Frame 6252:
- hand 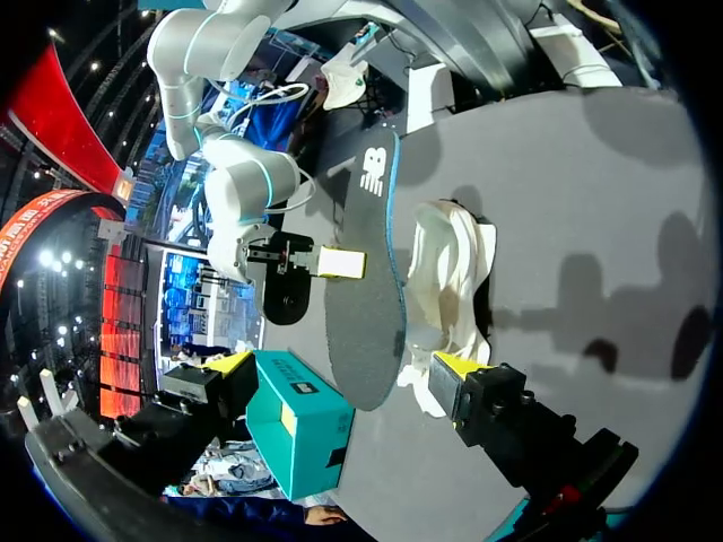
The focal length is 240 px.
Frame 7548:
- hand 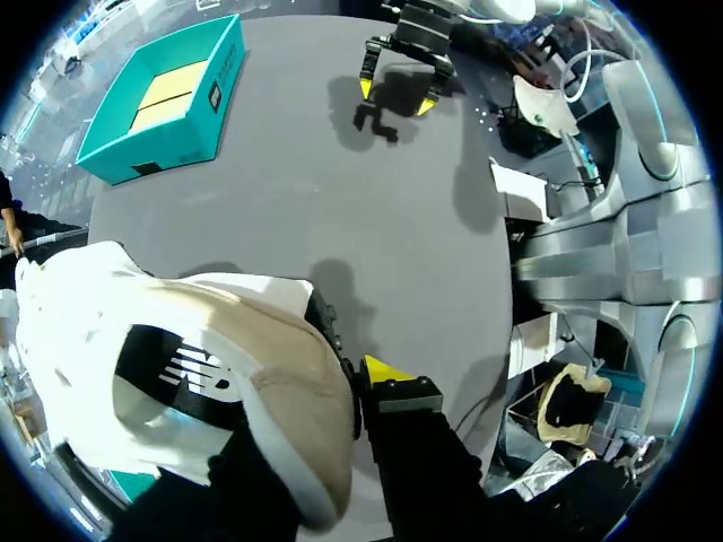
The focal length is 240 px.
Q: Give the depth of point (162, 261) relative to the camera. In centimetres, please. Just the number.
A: 33.0
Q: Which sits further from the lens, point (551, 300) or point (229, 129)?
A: point (551, 300)
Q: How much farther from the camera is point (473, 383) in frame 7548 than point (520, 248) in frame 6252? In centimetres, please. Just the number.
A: 16.2
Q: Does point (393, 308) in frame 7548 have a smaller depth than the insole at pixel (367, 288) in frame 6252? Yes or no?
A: no
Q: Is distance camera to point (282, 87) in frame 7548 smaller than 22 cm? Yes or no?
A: no
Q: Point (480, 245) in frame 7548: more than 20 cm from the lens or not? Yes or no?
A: yes
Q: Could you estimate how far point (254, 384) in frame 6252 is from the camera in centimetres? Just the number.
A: 10.0
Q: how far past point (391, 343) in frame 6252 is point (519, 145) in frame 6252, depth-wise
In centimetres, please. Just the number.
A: 9.7
